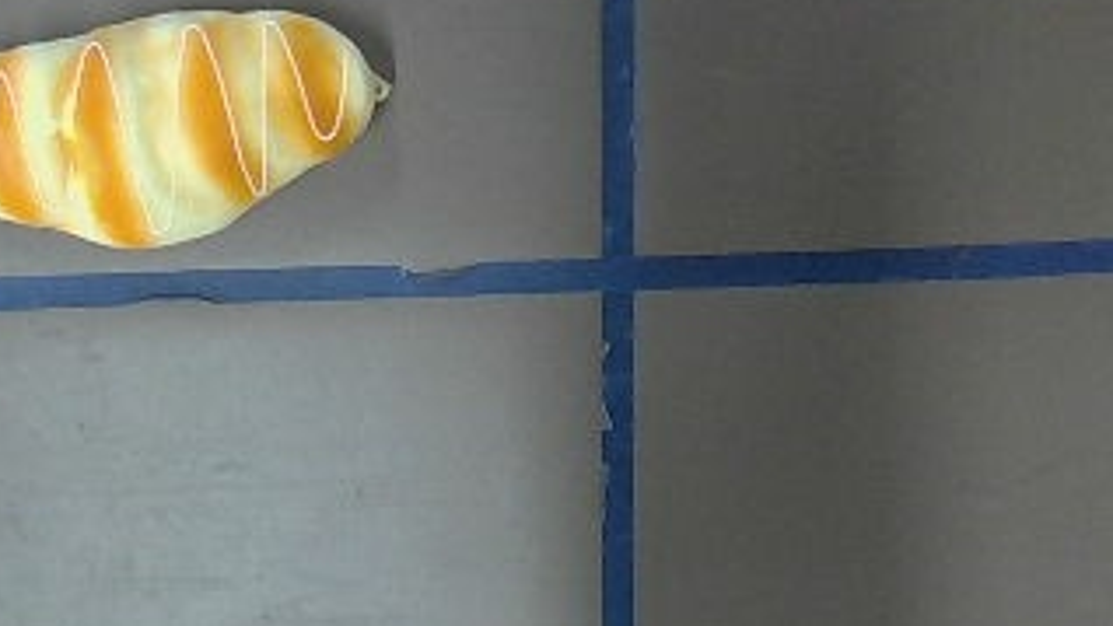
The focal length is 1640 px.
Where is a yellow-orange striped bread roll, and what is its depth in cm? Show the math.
Pixel: (131, 138)
Opposite edges: (122, 26), (172, 241)
Apparent size = √((172 − 122)² + (241 − 26)²) = 221 px
Physical size ≈ 5.9 cm
Depth = focal length × physical size ÷ apparent size = 1640 × 5.9 ÷ 221 = 43.8 cm
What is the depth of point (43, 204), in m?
0.455
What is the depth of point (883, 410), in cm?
48.9
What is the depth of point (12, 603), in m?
0.514
